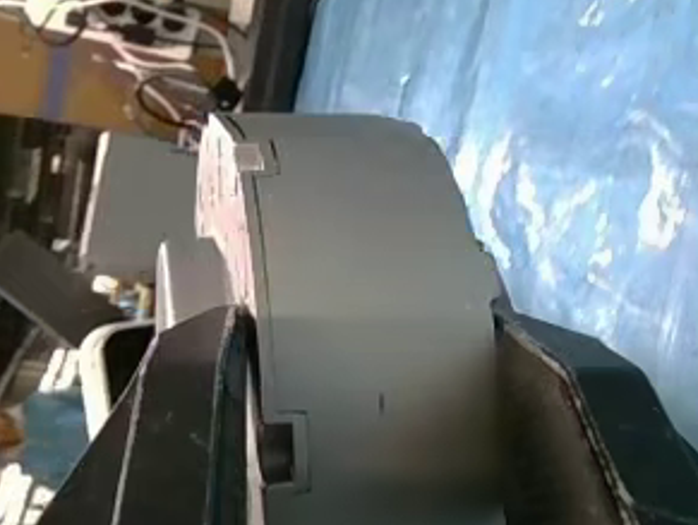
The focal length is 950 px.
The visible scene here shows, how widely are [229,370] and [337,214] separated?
0.96 inches

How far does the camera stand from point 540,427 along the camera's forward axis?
0.083m

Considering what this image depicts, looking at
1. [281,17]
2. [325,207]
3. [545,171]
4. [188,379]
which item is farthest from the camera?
[281,17]

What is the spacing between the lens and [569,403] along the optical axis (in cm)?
7.8

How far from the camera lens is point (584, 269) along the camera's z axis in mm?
293

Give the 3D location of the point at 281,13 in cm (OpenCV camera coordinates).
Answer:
(-6.3, -23.2, 87.8)

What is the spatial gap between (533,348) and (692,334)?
159mm

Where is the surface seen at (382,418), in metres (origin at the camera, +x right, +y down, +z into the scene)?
(0.003, 0.015, 0.092)

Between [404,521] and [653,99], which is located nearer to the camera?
[404,521]

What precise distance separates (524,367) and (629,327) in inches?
7.21

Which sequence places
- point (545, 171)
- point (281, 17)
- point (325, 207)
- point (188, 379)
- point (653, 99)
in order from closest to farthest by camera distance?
1. point (188, 379)
2. point (325, 207)
3. point (653, 99)
4. point (545, 171)
5. point (281, 17)

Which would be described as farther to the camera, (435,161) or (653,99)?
(653,99)

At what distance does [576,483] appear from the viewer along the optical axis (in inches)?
2.94

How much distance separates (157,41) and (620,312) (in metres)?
0.887

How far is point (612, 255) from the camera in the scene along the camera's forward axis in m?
0.278

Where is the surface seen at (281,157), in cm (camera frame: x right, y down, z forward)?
(-0.8, -1.2, 10.7)

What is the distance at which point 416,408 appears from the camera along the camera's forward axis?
9.3cm

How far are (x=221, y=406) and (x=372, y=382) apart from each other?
0.066ft

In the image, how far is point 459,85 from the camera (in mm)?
444

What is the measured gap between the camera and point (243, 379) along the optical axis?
0.087 metres

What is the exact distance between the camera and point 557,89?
0.336m

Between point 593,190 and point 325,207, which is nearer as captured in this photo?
point 325,207
